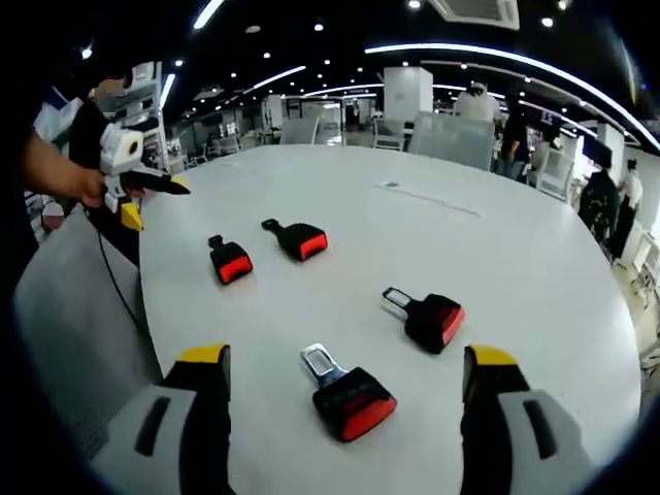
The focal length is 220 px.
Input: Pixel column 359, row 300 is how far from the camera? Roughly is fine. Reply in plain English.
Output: The distance between the camera and pixel column 359, row 300 comes out to 9 inches.
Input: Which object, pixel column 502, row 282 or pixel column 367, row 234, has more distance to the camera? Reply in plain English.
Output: Of pixel column 502, row 282 and pixel column 367, row 234, the more remote from the camera is pixel column 367, row 234.
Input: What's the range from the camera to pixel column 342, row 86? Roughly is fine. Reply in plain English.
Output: In this image, the depth of pixel column 342, row 86 is roughly 205 inches.
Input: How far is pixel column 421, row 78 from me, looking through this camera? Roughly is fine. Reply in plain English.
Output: As far as I can tell, pixel column 421, row 78 is 125 inches from the camera.
